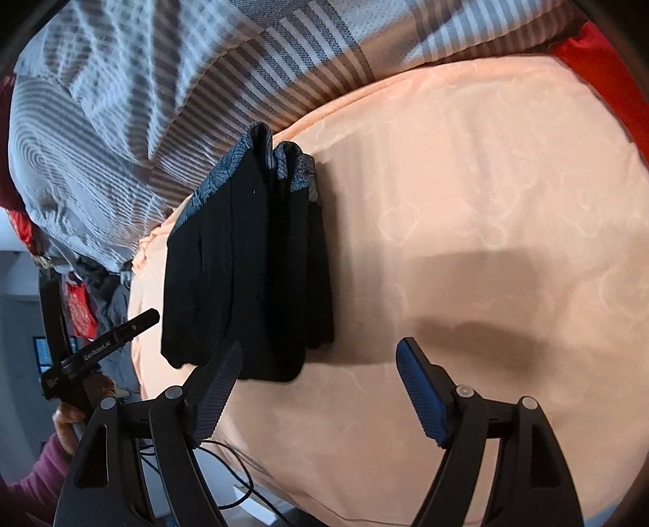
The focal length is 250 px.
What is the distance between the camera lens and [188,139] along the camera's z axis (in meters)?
0.238

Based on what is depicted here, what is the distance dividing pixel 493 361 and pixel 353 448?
0.129m

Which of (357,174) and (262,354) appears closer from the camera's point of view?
(262,354)

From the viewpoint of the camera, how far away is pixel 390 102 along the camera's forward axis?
0.176 meters

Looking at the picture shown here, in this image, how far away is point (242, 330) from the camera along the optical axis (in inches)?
5.70

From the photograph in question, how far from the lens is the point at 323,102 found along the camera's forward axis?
21.3 cm

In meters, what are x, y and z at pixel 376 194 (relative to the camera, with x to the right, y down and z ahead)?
(0.044, -0.064, 0.184)

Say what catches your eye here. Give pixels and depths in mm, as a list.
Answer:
- peach bedsheet [466,194]: 142 mm
- folded pants [252,267]: 152 mm

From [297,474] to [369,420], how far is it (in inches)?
4.85

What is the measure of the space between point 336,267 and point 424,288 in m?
0.073

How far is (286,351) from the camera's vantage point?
0.134 metres

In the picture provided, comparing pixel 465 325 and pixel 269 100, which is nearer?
pixel 465 325

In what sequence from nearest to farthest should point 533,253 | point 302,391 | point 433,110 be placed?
1. point 533,253
2. point 433,110
3. point 302,391

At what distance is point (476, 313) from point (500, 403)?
7.9cm

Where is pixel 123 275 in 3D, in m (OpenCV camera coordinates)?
(-0.676, -0.007, 0.673)

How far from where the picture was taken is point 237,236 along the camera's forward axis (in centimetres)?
17.2

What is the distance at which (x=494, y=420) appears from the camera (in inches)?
2.33

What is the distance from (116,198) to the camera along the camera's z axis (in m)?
0.341
